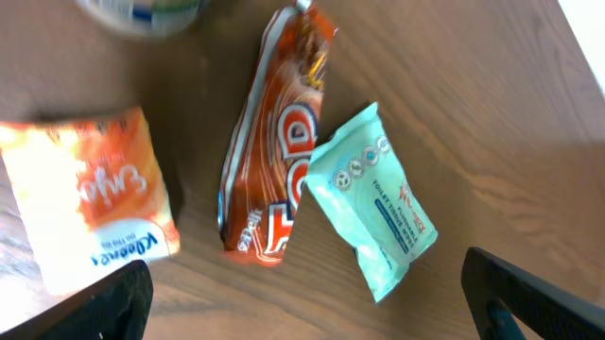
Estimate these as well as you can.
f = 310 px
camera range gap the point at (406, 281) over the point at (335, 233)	1.8 inches
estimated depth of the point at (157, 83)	6.7 inches
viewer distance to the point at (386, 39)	10.4 inches
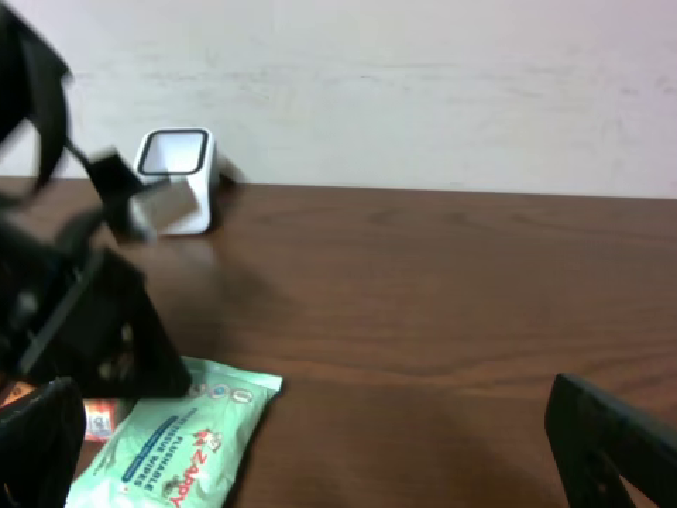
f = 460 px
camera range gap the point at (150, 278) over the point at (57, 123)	9.5 inches
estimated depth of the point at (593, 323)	15.1 inches
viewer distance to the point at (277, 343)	14.0 inches
